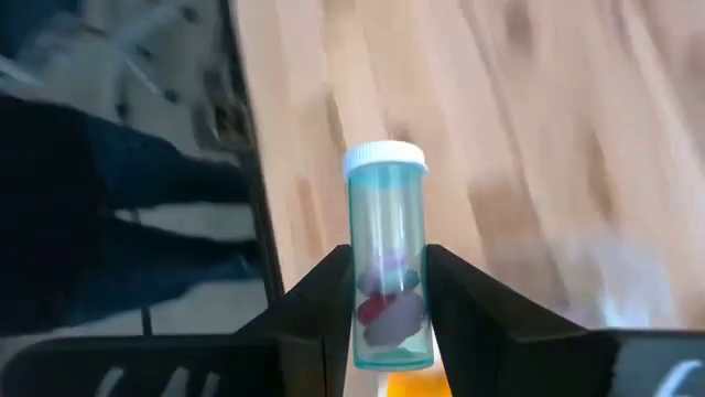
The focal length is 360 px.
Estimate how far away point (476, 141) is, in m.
0.260
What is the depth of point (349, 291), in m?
0.088
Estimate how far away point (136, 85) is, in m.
1.645
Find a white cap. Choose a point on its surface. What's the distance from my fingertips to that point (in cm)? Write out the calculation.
Where the fingertips would meet: at (395, 258), depth ≈ 10.9 cm
White cap: at (380, 150), depth ≈ 9.9 cm
Ahead = object depth - fingertip depth = 9.9 - 10.9 = -1.0 cm
Right of the fingertips ≈ -0.5 cm
Down from the fingertips ≈ -3.2 cm
Straight-line distance = sqrt(ahead^2 + right^2 + down^2) = sqrt((-1.0)^2 + (-0.5)^2 + (-3.2)^2) = 3.4 cm
